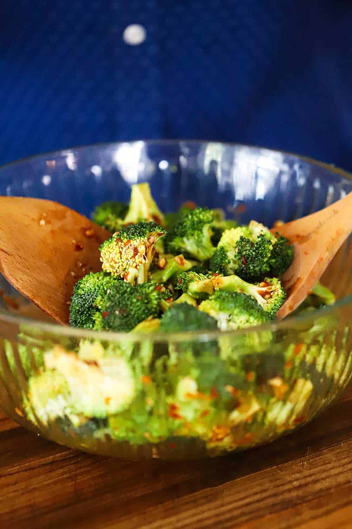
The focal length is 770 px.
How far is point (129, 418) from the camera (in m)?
0.405
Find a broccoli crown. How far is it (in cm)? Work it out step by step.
Position in the image: (233, 310)
Edge pixels: (200, 303), (269, 318)
Size in pixels = sqrt((269 - 200)**2 + (318 - 303)**2) = 71 px
Real size ~ 4.0 cm
Distance from the camera = focal length * real size / size in pixels = 770 * 4.0 / 71 = 43.4 cm
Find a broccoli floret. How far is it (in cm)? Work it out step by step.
Position in the image: (257, 291)
Edge pixels: (212, 278), (284, 300)
Size in pixels = sqrt((284 - 212)**2 + (300 - 278)**2) = 75 px
Real size ~ 4.9 cm
Distance from the camera = focal length * real size / size in pixels = 770 * 4.9 / 75 = 50.3 cm
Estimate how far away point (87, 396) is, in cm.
39.8
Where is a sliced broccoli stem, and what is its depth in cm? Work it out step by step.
Position in the image: (172, 268)
Edge pixels: (151, 280), (192, 261)
Size in pixels = sqrt((192 - 151)**2 + (280 - 261)**2) = 45 px
Real size ~ 3.0 cm
Distance from the camera = focal length * real size / size in pixels = 770 * 3.0 / 45 = 51.3 cm
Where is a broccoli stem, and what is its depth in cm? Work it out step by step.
Position in the image: (241, 287)
Edge pixels: (212, 278), (269, 297)
Size in pixels = sqrt((269 - 212)**2 + (297 - 278)**2) = 60 px
Real size ~ 3.9 cm
Distance from the camera = focal length * real size / size in pixels = 770 * 3.9 / 60 = 50.0 cm
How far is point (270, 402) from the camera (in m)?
0.410
